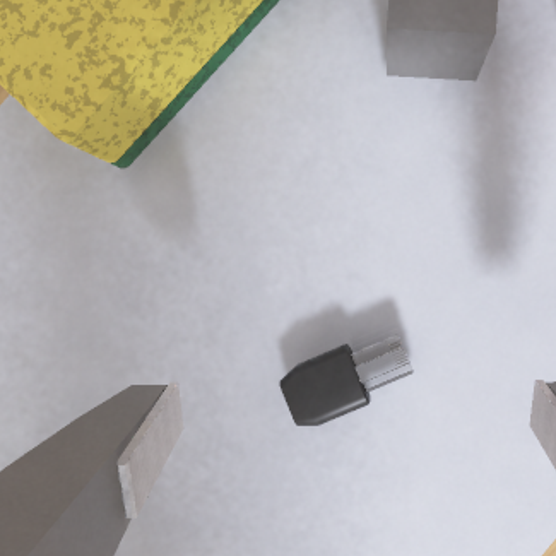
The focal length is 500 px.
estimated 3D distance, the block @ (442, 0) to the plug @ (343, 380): 4.2 inches
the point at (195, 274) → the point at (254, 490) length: 2.7 inches
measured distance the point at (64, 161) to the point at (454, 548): 6.8 inches
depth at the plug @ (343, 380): 5.6 inches
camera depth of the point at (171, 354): 6.5 inches
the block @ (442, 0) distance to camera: 4.8 inches
